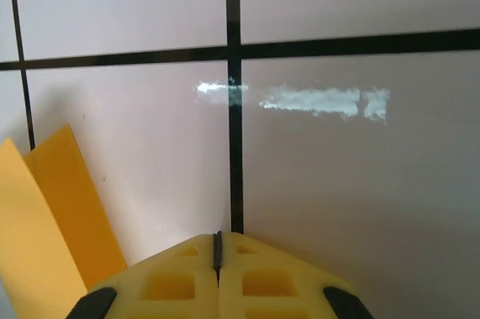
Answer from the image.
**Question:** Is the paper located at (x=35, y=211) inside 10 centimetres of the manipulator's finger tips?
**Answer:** yes

